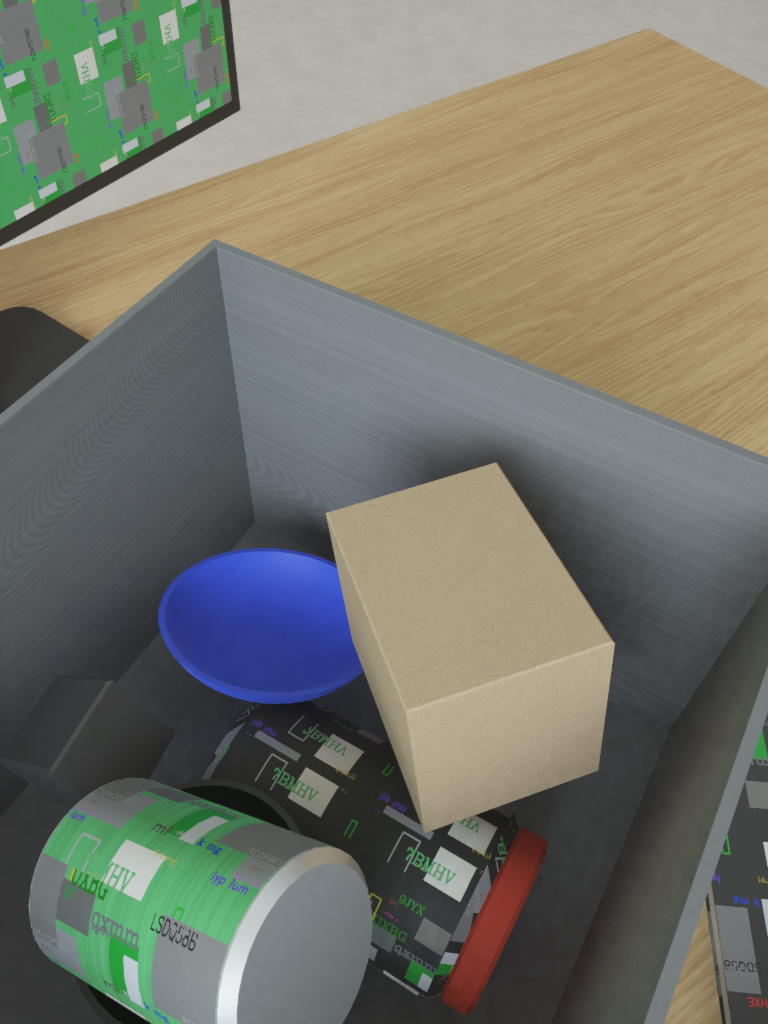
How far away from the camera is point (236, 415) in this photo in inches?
20.09

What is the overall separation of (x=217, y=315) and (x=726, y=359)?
0.45m

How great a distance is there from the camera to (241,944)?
0.876 feet

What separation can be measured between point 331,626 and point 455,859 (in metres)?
0.14

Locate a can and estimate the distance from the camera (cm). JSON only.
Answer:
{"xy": [200, 910], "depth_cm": 27.9}

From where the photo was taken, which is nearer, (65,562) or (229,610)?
(65,562)

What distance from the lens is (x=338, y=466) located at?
49.8 cm

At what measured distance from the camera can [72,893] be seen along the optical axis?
1.019 ft

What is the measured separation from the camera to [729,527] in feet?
1.24

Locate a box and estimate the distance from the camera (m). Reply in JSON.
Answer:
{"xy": [472, 643], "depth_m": 0.310}

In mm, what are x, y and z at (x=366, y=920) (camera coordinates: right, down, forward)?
(-6, 145, 313)

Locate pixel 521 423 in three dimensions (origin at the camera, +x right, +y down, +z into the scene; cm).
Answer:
(6.2, -4.0, 39.9)

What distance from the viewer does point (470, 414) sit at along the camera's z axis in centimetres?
41.3

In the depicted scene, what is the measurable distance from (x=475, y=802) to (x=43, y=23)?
0.51m

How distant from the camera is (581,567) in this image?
17.63 inches

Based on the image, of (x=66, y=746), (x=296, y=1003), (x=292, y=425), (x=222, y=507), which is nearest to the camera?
(x=296, y=1003)

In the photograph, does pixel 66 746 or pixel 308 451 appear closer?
pixel 66 746

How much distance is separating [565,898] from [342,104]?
7.073 feet

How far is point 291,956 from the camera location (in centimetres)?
28.2
